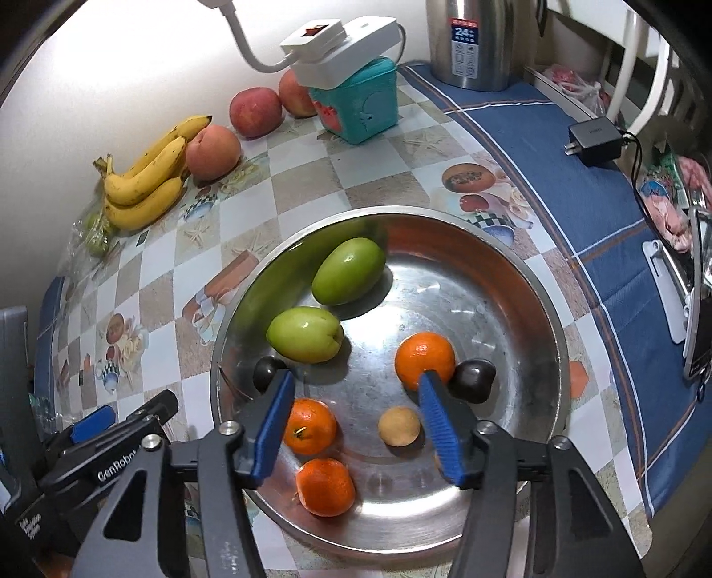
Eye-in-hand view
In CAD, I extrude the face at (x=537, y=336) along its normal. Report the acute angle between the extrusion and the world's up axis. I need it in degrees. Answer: 60
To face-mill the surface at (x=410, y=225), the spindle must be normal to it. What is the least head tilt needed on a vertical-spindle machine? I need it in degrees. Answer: 60
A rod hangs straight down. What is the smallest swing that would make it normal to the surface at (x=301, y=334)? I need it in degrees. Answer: 15
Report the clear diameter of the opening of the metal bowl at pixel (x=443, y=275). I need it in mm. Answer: 222
